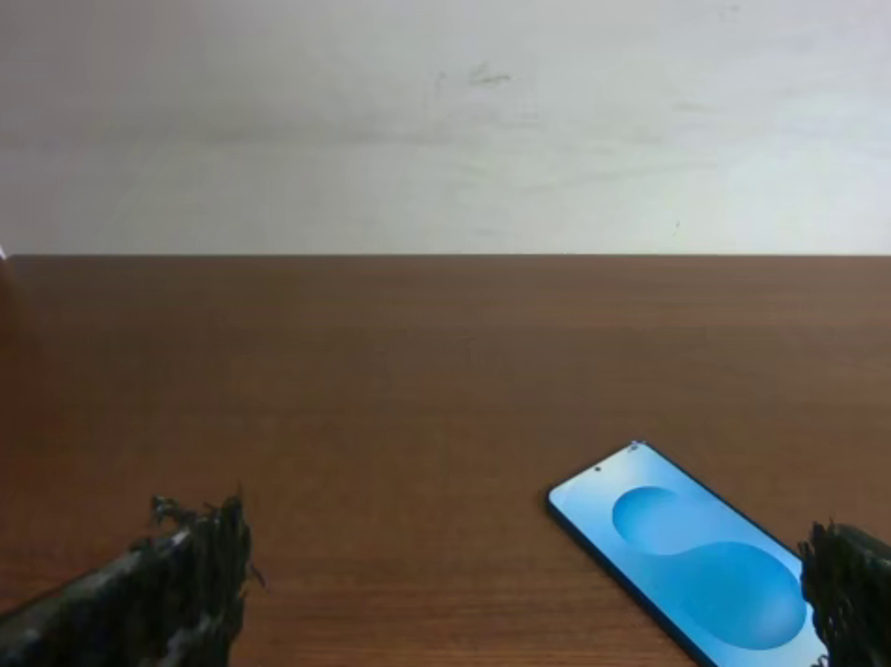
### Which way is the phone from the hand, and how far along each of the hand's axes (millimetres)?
right 79; down 156; forward 142

